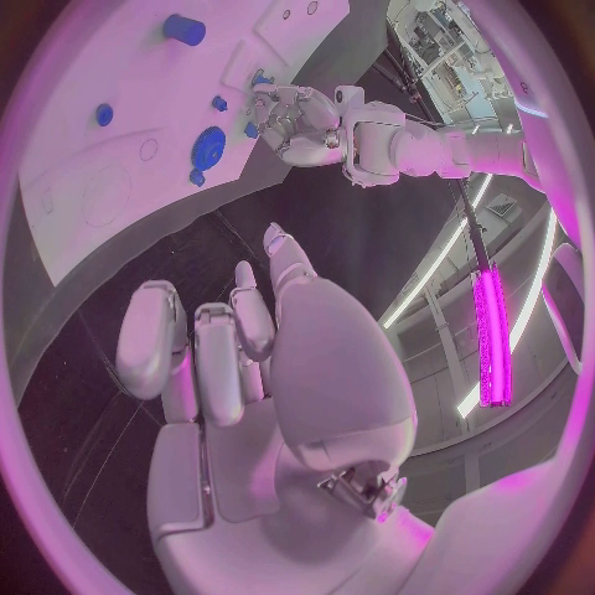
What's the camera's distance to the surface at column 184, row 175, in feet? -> 0.7 ft
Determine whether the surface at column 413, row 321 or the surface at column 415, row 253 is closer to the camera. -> the surface at column 415, row 253
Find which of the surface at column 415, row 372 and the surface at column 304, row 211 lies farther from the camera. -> the surface at column 415, row 372
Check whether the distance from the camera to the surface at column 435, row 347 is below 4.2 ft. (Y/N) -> N
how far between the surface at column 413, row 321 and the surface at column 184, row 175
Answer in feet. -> 11.1 ft
